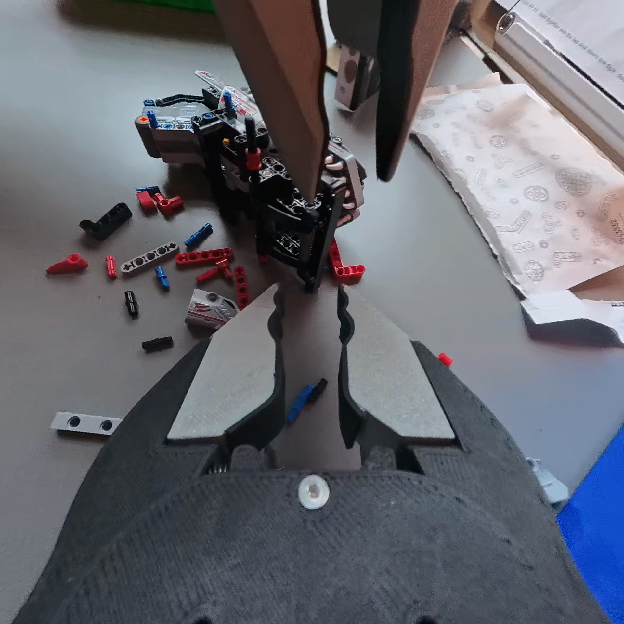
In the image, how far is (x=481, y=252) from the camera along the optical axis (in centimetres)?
22.9

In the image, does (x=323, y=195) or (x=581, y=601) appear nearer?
(x=581, y=601)

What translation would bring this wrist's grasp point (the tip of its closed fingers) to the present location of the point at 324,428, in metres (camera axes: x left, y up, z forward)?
(-0.008, -0.085, 0.006)

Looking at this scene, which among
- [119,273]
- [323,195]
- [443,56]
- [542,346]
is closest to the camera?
[323,195]

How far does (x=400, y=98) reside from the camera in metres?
0.09

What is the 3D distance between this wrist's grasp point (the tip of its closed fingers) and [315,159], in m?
0.07

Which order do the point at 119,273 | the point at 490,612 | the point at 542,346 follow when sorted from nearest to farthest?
the point at 490,612 → the point at 119,273 → the point at 542,346

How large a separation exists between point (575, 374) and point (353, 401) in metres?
0.23

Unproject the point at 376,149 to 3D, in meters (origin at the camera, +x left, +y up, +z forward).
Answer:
(-0.027, 0.069, 0.111)

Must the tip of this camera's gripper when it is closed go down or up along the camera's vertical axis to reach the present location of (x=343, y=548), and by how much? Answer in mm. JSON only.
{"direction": "down", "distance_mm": 53}

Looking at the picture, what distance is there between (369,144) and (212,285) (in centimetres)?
21.3

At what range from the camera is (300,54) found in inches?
2.76

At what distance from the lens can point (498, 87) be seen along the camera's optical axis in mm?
290

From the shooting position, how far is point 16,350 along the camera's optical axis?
15.1 cm

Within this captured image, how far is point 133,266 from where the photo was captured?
178 millimetres

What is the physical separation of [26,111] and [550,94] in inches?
17.47

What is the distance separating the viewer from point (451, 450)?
2.40 inches

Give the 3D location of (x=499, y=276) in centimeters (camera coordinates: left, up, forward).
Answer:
(-15.9, 3.0, 22.2)

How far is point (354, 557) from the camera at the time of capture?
42mm

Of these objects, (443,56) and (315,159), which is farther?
(443,56)

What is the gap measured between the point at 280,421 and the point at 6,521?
0.16m

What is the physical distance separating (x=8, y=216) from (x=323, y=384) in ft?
0.80

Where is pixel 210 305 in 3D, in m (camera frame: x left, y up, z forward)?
(0.064, 0.004, 0.165)

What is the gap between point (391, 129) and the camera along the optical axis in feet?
0.33

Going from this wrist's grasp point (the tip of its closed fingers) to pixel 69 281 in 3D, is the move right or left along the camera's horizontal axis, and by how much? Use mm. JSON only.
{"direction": "left", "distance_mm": 158}

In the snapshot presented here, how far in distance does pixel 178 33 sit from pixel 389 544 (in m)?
0.45

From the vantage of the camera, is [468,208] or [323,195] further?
[468,208]
